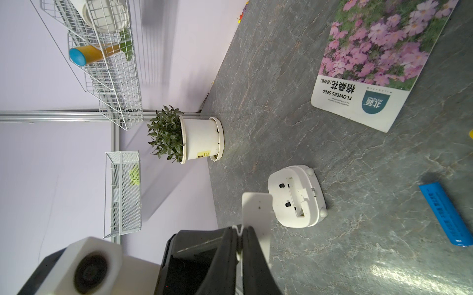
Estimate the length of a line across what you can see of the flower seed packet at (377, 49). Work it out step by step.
Physical size ≈ 11.9 cm
Opposite edges: (329, 32), (423, 67)
Size in pixels = √((423 − 329)² + (67 − 32)²) = 100 px
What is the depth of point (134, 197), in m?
0.595
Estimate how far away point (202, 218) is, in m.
0.767
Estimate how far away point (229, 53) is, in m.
0.514
